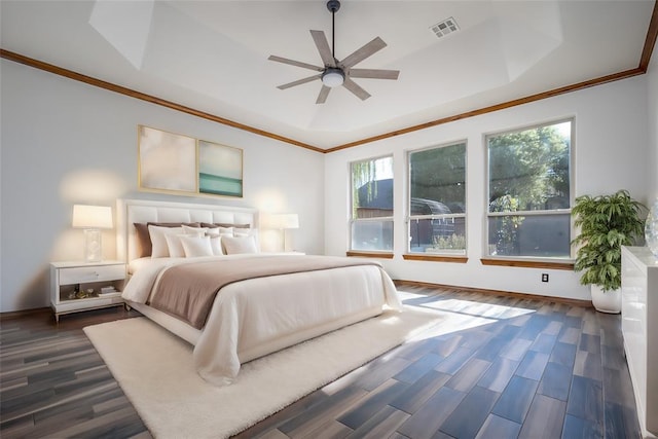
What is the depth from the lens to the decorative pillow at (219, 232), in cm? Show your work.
Opposite edges: (205, 231), (233, 231)
Actual size across the line of sight: about 38.3 cm
Apparent size = 233 - 205 = 28 px
Focal length: about 310 px
Depth = focal length * actual size / apparent size = 310 * 38.3 / 28 = 424.0 cm
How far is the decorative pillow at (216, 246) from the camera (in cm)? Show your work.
Opposite edges: (214, 235), (217, 255)
Actual size across the line of sight: about 26.2 cm
Apparent size = sqrt((217 - 214)^2 + (255 - 235)^2) = 20 px
Depth = focal length * actual size / apparent size = 310 * 26.2 / 20 = 406.1 cm
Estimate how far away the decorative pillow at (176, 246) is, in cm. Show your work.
Opposite edges: (175, 233), (175, 257)
Actual size across the line of sight: about 28.7 cm
Apparent size = 257 - 233 = 24 px
Depth = focal length * actual size / apparent size = 310 * 28.7 / 24 = 370.7 cm
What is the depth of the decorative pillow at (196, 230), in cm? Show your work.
Opposite edges: (182, 228), (207, 231)
Actual size across the line of sight: about 32.1 cm
Apparent size = sqrt((207 - 182)^2 + (231 - 228)^2) = 25 px
Depth = focal length * actual size / apparent size = 310 * 32.1 / 25 = 398.0 cm
